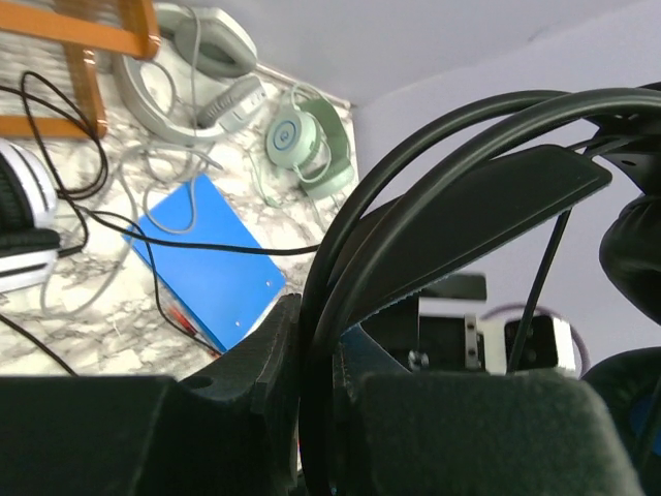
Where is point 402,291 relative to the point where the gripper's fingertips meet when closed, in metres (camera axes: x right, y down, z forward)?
(0.024, -0.009, -0.047)

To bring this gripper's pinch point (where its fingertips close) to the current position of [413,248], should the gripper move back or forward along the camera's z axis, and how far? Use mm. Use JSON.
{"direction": "back", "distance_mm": 43}

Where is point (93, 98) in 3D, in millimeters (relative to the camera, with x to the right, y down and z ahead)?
(-275, -176, 457)

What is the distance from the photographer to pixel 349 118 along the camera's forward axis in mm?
949

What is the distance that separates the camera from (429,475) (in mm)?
30

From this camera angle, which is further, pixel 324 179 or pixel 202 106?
pixel 324 179

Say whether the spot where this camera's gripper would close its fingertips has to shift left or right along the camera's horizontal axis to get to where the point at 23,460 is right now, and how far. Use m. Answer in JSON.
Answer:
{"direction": "left", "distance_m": 0.016}

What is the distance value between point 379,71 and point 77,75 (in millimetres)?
558

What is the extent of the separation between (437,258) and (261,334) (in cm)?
4.8

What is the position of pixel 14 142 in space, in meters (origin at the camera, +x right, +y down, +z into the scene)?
(-0.341, -0.118, 0.428)

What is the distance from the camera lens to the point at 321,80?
836mm

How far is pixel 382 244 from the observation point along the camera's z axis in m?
0.10

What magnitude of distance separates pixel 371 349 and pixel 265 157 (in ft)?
2.19

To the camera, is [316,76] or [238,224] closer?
[238,224]

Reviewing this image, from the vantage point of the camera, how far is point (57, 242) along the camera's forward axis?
1.263 feet

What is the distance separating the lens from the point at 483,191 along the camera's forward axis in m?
0.11

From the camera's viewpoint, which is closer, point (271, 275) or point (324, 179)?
point (271, 275)

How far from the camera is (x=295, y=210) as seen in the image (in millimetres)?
768

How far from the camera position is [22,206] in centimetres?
34.8

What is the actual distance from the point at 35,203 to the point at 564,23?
0.83m

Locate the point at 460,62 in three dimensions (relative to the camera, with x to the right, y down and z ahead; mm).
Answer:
(255, -385, 813)

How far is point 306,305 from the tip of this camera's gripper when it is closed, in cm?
3.9

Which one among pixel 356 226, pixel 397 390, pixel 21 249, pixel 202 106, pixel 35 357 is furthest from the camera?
pixel 202 106

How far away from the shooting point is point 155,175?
21.59 inches

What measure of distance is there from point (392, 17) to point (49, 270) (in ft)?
1.94

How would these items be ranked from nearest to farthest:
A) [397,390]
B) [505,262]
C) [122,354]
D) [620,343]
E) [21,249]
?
[397,390] → [21,249] → [122,354] → [620,343] → [505,262]

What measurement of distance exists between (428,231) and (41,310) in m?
0.47
